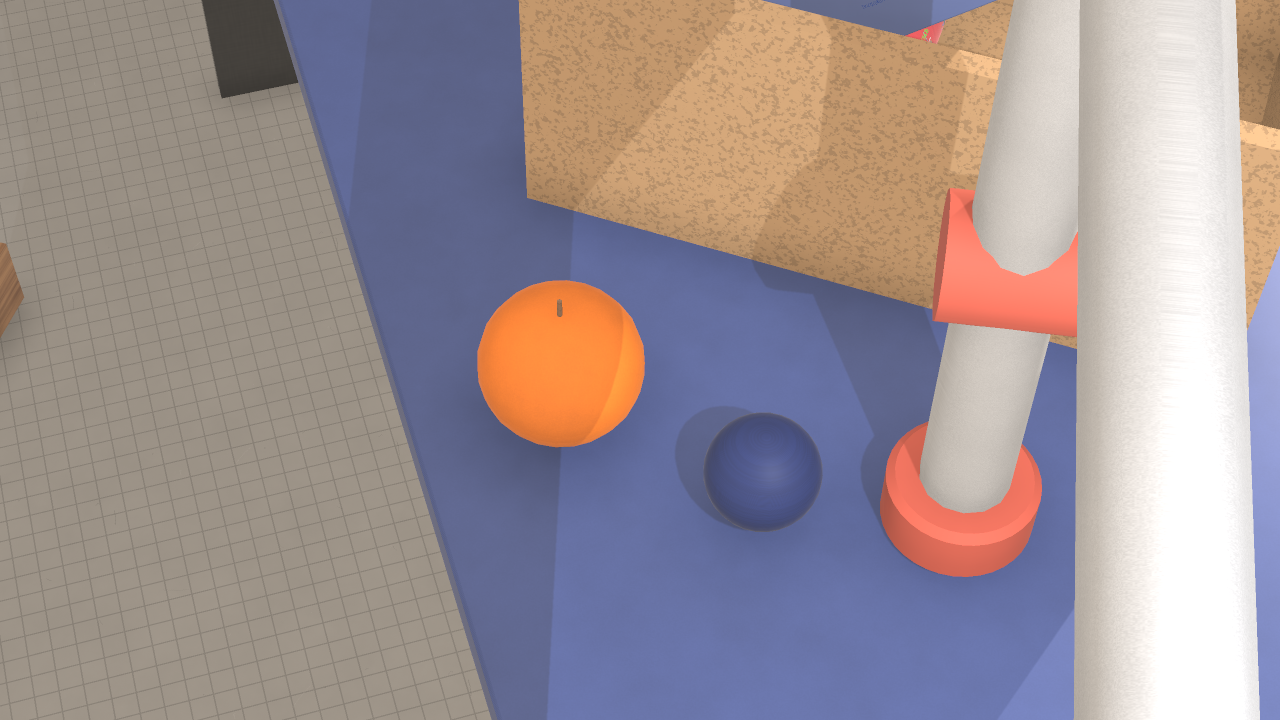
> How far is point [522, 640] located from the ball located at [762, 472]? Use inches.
5.3 inches
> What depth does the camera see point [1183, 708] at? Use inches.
19.0 inches
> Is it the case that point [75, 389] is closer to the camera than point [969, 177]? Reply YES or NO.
NO
